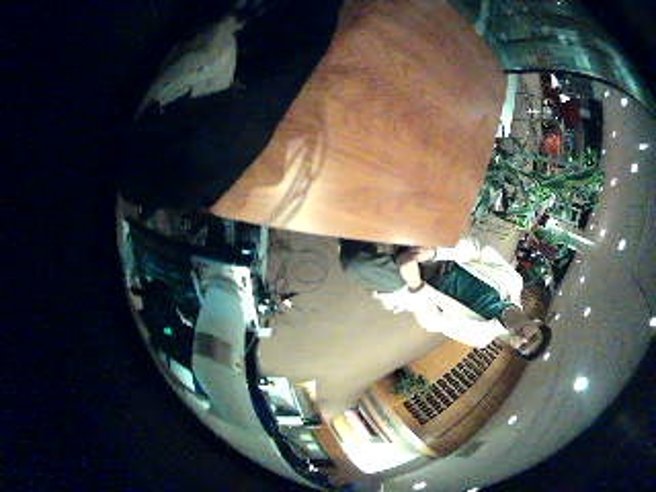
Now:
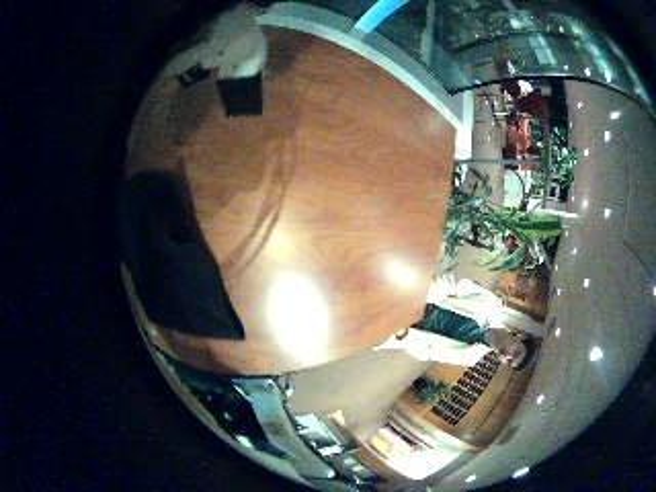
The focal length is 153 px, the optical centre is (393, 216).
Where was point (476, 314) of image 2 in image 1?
[499, 284]
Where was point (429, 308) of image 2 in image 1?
[449, 266]
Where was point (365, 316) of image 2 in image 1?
[417, 185]
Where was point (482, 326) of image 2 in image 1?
[503, 300]
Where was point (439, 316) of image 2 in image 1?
[458, 280]
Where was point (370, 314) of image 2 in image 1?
[421, 186]
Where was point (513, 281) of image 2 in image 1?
hidden
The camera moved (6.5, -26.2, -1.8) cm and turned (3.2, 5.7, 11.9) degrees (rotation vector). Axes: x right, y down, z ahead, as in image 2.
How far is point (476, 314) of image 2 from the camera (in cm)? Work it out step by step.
Match in image 1: (499, 284)
Lens distortion: too large to triangulate
Estimated depth ≈ 67.1 cm
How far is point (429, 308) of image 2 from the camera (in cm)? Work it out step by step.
Match in image 1: (449, 266)
Lens distortion: too large to triangulate
Estimated depth ≈ 76.8 cm
